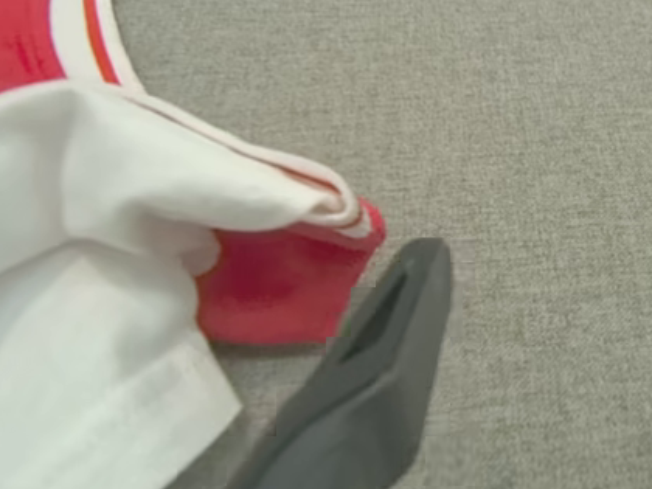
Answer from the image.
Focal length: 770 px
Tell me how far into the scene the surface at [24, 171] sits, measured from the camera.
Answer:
approx. 14.1 cm
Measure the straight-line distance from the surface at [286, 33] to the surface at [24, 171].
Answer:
approx. 12.5 cm
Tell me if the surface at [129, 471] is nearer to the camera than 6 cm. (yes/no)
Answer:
no
